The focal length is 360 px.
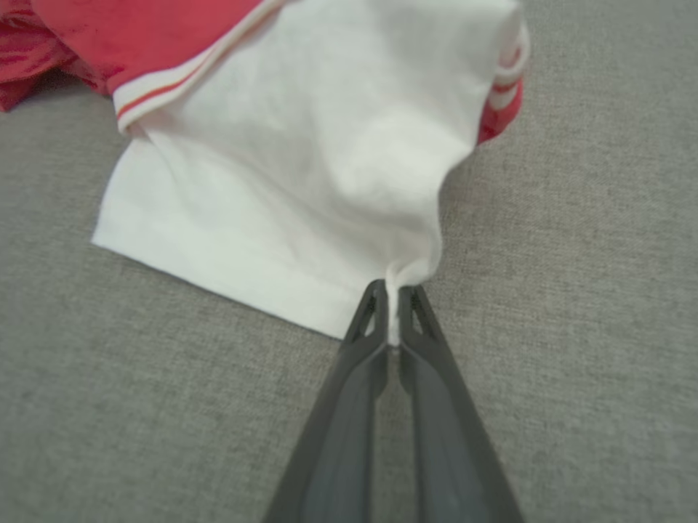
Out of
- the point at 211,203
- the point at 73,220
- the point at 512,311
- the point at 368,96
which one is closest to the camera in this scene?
the point at 368,96

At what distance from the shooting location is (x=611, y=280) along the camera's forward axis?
0.099 metres

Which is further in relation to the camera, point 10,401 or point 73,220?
point 73,220

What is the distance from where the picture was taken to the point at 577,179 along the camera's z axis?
118 millimetres

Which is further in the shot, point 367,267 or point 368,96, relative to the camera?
point 367,267

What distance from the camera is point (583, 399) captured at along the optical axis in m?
0.086

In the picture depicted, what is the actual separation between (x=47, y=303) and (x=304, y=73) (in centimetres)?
11.8

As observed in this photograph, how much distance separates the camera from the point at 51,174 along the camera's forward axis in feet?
0.530

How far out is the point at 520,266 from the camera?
10.5 cm

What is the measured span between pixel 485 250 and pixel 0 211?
0.197 metres

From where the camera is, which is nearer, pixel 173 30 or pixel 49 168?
pixel 173 30

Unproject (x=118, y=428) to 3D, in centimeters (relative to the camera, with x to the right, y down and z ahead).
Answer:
(-6.5, 4.7, 10.4)

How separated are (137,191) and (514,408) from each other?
135mm

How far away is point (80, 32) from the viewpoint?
0.140 meters

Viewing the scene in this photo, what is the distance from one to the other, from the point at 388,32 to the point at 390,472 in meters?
0.099

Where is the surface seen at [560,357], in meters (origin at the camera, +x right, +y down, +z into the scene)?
(0.056, 0.026, 0.091)

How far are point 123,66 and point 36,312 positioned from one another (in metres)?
0.096

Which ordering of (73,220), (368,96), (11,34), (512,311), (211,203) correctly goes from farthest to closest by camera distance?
(11,34)
(73,220)
(211,203)
(512,311)
(368,96)

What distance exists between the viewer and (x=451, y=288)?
0.105m

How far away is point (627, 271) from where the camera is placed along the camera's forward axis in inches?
3.91

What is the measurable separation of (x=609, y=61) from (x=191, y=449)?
0.738ft

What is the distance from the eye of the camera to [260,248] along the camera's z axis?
0.378 ft

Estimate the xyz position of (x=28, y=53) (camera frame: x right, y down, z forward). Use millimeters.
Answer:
(-152, -99, 172)
